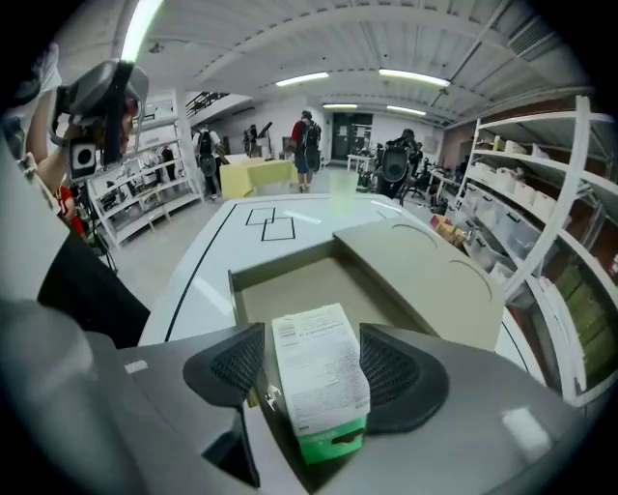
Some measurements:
From the camera's point of view, is the package near (319, 372) or the point at (191, 152) farther away? Answer in a sentence.

That would be the point at (191, 152).

Can you tell me which is farther away, the box tray near (309, 281) or the point at (352, 208)? Answer in a sentence.

The point at (352, 208) lies farther out.

Could you estimate how far the point at (344, 155) is from the camera? Tell me briefly.

Looks like 499 centimetres.

How far off is the point at (439, 192) from whoever took this picture? Tell me briefly.

About 268 centimetres.

From where this photo was taken, how far away is the point at (434, 179)? Answer in a sentence.

That's 338 centimetres.

How far is it from the package near (319, 372) over to the box tray near (309, 281)? Tell me briefly.

Estimated: 11 centimetres.

Which object has the greater depth, the point at (227, 192) or the point at (332, 333)? Answer in a sentence.

I think the point at (227, 192).

